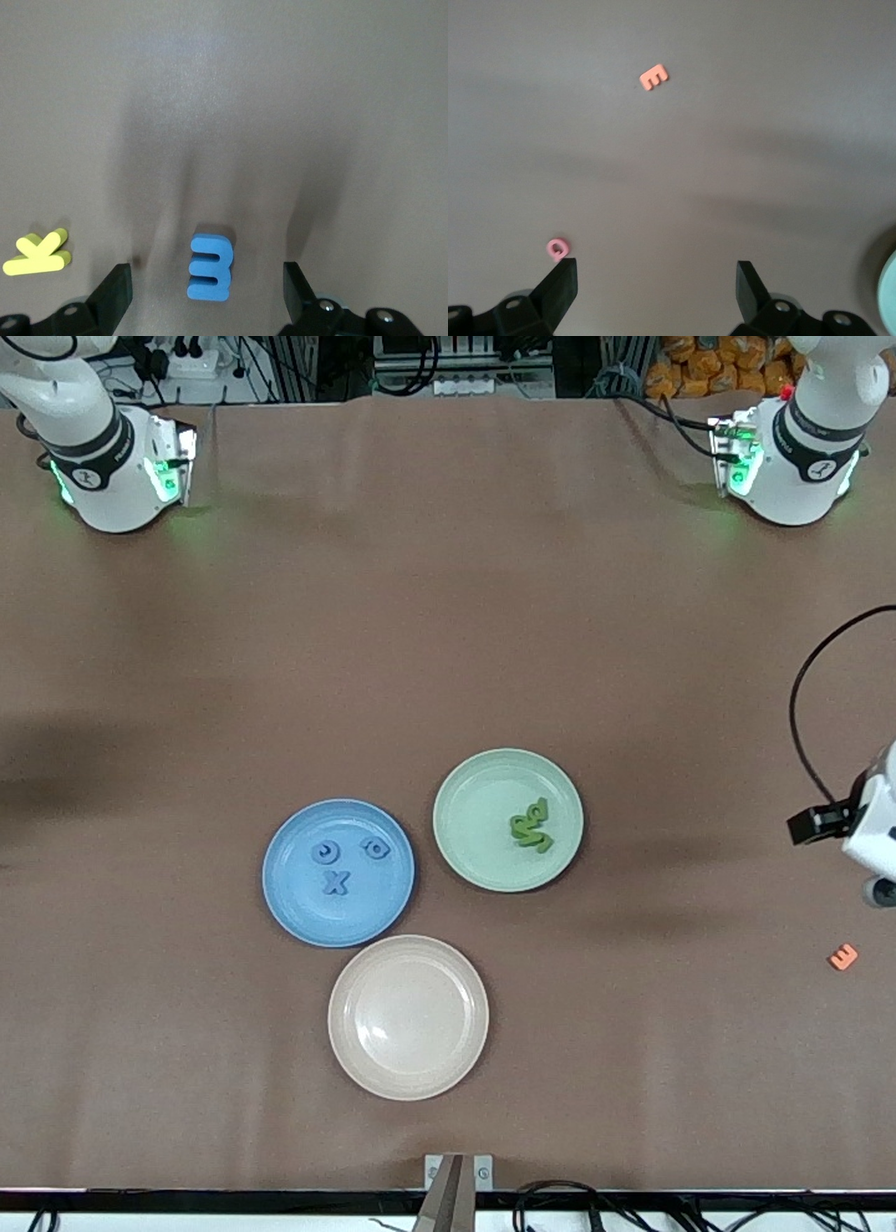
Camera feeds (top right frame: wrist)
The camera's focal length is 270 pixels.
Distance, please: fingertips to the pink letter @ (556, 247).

approx. 313 mm

